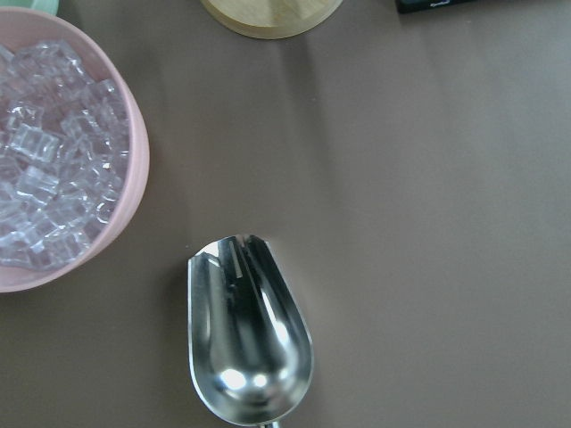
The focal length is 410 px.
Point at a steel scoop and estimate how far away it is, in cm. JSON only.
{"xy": [251, 349], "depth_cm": 33.6}
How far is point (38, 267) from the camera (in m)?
0.30
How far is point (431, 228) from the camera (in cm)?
35.3
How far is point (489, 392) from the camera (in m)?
0.34
